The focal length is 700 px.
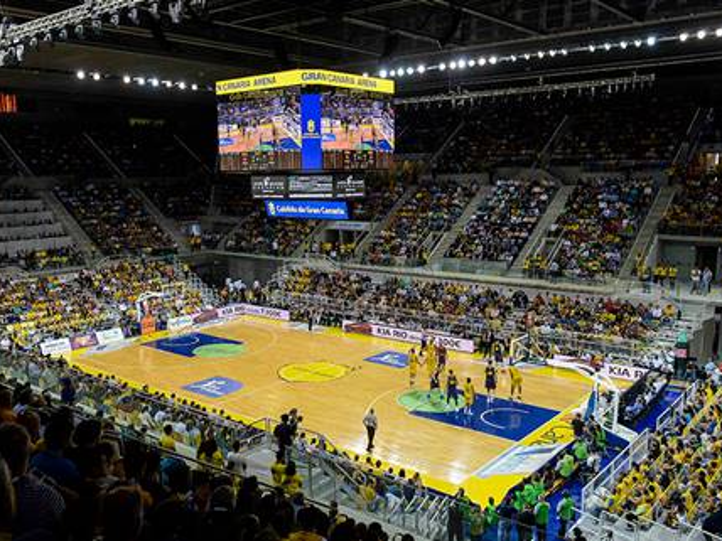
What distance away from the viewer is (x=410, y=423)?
20480 mm

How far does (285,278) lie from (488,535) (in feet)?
90.1

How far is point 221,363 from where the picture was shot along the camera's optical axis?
27212mm

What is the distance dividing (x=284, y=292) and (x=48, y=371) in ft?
63.7

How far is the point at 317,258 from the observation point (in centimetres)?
3958

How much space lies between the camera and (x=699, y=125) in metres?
37.0

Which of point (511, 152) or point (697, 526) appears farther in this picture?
point (511, 152)

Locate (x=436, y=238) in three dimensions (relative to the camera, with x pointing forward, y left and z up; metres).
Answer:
(37.44, -3.99, 1.71)

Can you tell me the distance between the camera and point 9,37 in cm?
1767

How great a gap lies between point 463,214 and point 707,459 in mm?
25339

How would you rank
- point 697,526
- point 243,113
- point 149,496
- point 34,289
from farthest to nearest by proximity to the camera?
point 34,289, point 243,113, point 697,526, point 149,496

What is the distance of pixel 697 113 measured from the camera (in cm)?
3758

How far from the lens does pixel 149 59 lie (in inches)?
1157

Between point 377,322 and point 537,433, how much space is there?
43.2 feet

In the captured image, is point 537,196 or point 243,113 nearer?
point 243,113

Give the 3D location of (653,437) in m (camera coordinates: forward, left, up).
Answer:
(15.96, -6.55, -3.75)

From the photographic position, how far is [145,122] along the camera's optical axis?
52.4 m

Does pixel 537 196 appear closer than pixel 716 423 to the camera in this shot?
No

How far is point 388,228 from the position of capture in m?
40.1

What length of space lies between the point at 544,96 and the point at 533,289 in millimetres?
13460

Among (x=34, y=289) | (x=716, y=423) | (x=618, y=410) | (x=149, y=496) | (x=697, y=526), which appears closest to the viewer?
(x=149, y=496)

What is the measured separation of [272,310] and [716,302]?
19.9 m

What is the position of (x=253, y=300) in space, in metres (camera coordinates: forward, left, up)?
(37.30, 5.78, -1.64)
